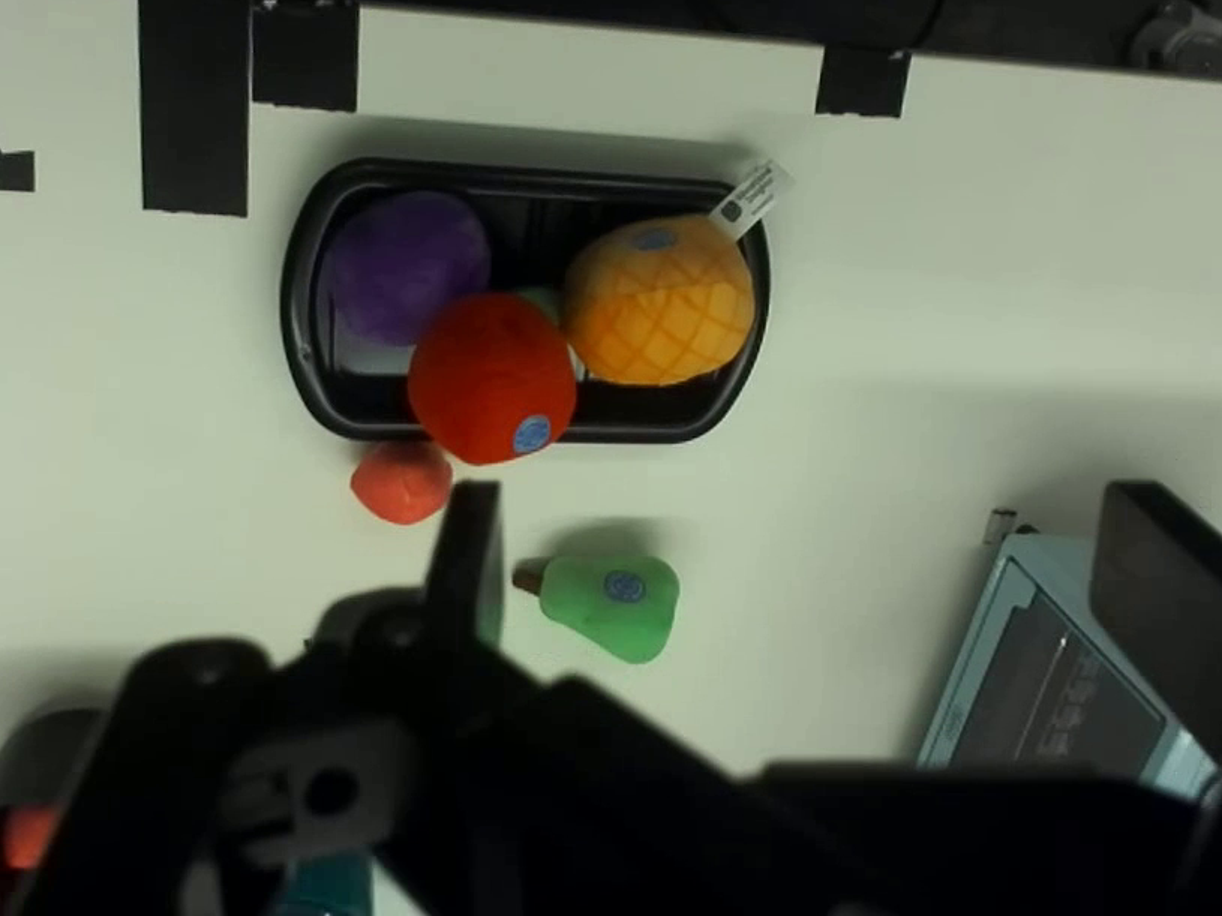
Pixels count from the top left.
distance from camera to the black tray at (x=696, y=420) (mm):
630
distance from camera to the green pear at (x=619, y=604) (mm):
641
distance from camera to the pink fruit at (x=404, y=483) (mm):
587
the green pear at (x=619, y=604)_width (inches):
3.2
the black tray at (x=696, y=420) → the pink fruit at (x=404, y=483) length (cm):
16.9
